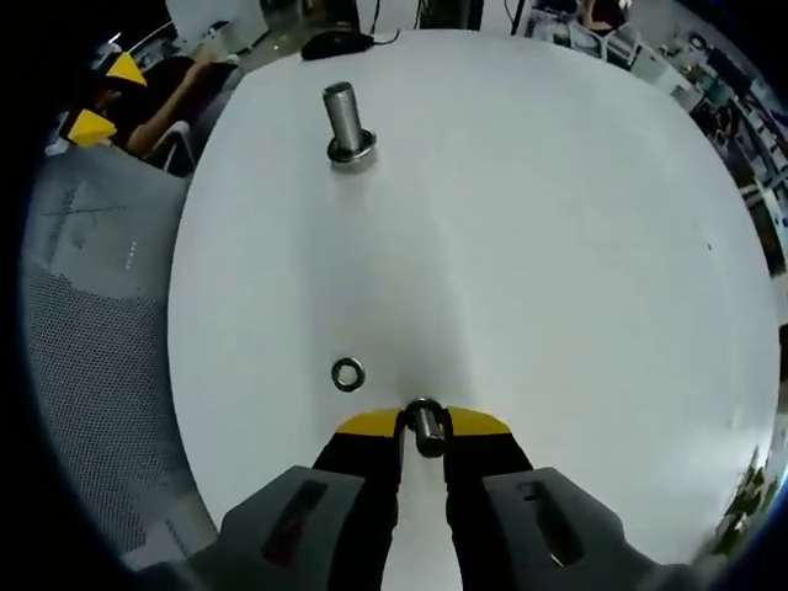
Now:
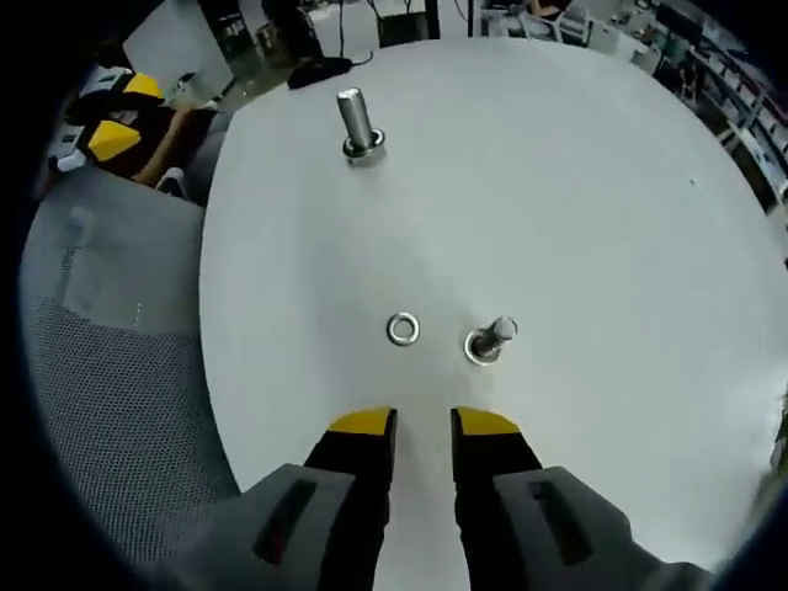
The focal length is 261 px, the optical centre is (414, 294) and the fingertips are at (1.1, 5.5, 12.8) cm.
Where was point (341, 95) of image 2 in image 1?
[329, 93]
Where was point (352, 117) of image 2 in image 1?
[339, 119]
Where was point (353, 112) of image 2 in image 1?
[341, 112]
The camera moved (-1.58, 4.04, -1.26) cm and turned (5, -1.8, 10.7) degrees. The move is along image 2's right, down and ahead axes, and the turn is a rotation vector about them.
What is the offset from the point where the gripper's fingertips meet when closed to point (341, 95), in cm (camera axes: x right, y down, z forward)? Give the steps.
Same point in image 1: (329, 93)
Lens distortion: too large to triangulate
Estimated depth ≈ 13.9 cm
Right of the camera ≈ -5.1 cm
Down from the camera ≈ -14.1 cm
From the fingertips = (right, down, depth) - fingertips = (-5.1, -14.1, 13.9) - (1.1, 5.5, 12.8) = (-6.2, -19.6, 1.1) cm
Is that point where the fingertips would close? no
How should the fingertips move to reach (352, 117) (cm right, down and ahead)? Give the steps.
Same point in image 1: (339, 119)
Lens distortion: too large to triangulate
Estimated depth ≈ 15.5 cm
Right of the camera ≈ -4.5 cm
Down from the camera ≈ -13.0 cm
From the fingertips = (right, down, depth) - fingertips = (-4.5, -13.0, 15.5) - (1.1, 5.5, 12.8) = (-5.6, -18.5, 2.7) cm
Is that point where the fingertips would close? no
